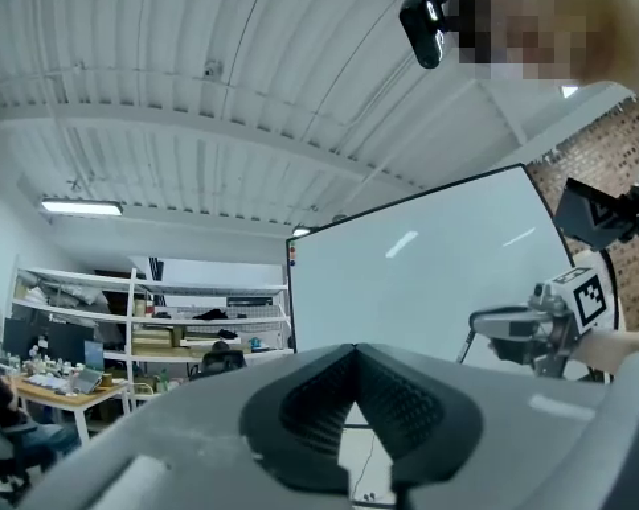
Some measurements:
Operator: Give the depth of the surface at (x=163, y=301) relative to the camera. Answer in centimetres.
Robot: 462
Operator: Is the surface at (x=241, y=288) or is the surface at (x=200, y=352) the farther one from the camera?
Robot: surface at (x=241, y=288)
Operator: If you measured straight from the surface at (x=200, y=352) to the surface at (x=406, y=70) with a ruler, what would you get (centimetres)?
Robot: 319
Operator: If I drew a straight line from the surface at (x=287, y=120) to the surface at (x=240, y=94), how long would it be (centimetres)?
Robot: 43
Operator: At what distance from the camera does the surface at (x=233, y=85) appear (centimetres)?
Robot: 113
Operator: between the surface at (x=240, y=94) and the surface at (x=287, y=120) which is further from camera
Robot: surface at (x=287, y=120)
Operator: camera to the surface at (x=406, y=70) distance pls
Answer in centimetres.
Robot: 104
